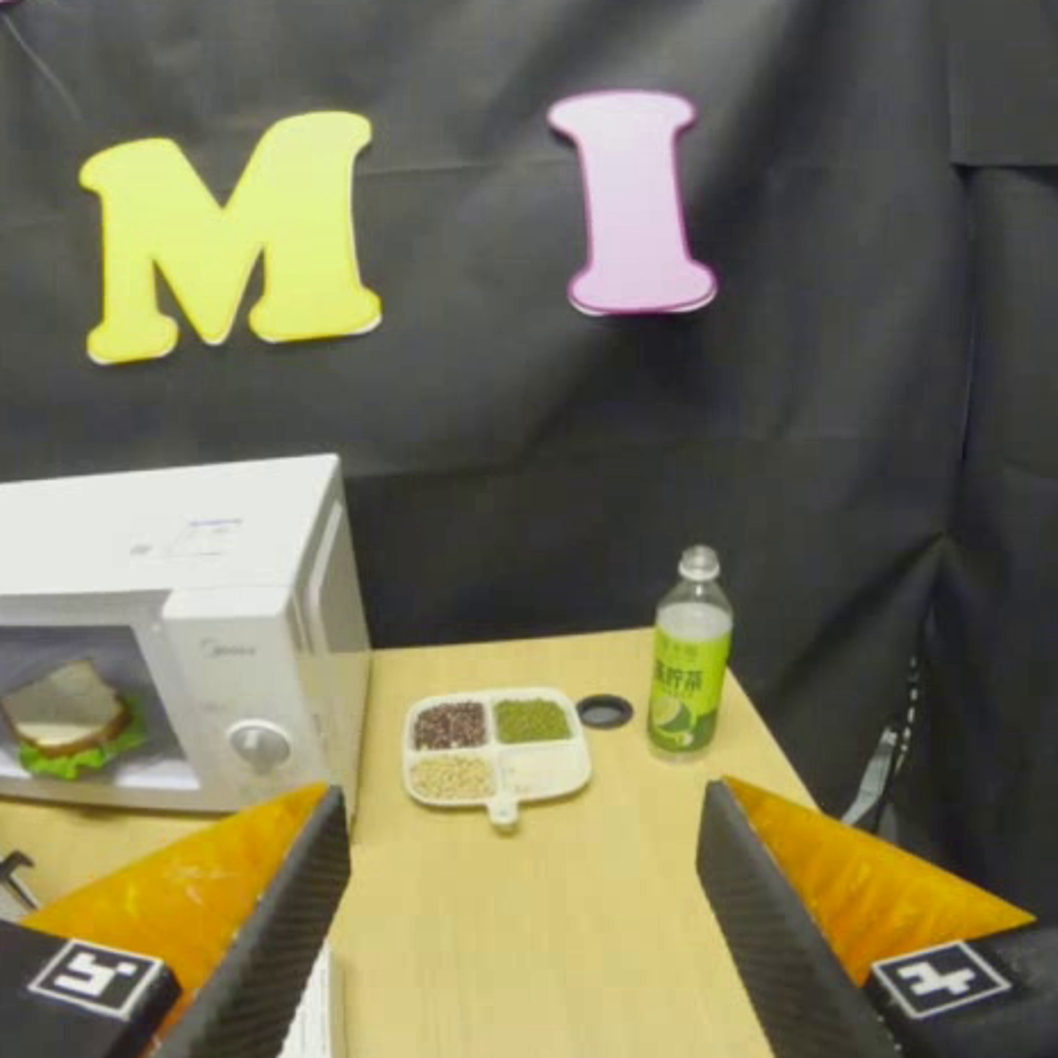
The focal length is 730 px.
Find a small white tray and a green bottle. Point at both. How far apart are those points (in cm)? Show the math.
Small white tray: at (540, 765), depth ~ 57.8 cm
Green bottle: at (690, 613), depth ~ 54.1 cm
Gap in the image plane ~ 19.0 cm
Depth gap = 57.8 - 54.1 = 3.7 cm
Straight-line distance = sqrt(gap in the image plane**2 + depth gap**2) = sqrt(19.0**2 + 3.7**2) = 19.4 cm
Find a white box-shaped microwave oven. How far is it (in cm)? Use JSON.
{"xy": [164, 572], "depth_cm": 44.7}
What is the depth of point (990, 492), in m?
0.833
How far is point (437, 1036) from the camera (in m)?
0.325
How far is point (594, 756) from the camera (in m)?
0.599
